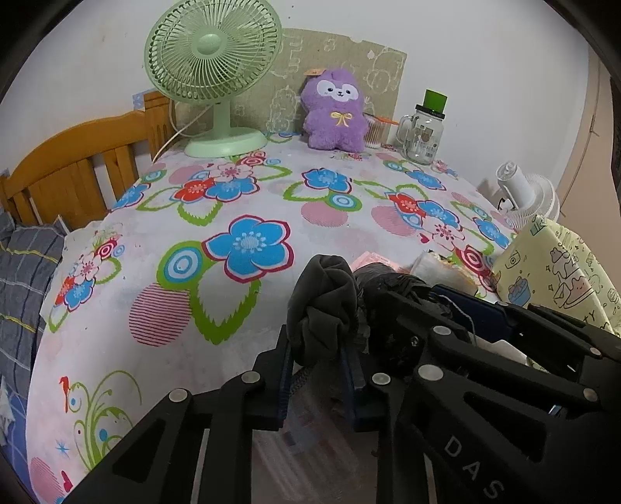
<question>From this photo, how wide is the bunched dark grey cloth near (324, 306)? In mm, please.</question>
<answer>33 millimeters</answer>
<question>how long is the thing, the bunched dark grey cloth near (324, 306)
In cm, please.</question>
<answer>5.2 centimeters</answer>
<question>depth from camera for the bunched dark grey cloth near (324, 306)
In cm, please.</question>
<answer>10.9 centimeters</answer>
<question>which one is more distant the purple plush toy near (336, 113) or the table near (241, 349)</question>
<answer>the purple plush toy</answer>
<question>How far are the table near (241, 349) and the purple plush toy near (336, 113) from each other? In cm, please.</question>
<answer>45.1 centimeters</answer>
